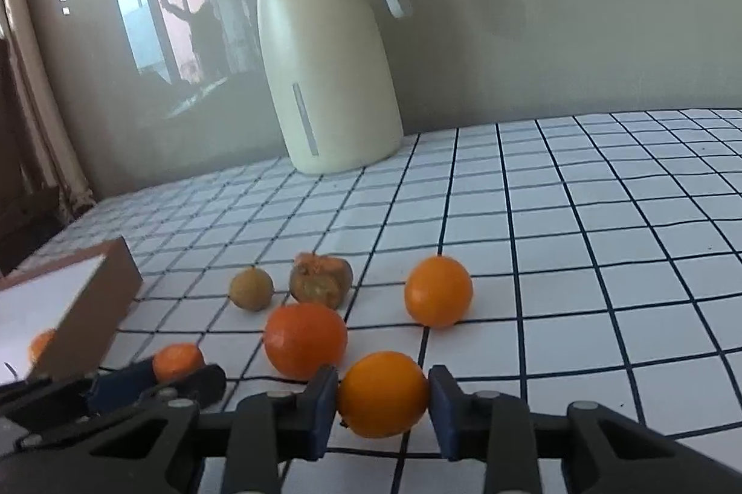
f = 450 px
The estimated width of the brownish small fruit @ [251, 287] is 2.8 centimeters.
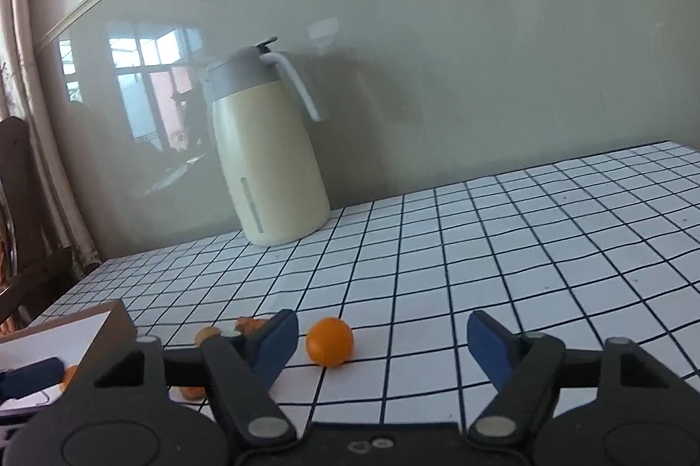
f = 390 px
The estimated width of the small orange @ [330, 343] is 3.4 centimeters.
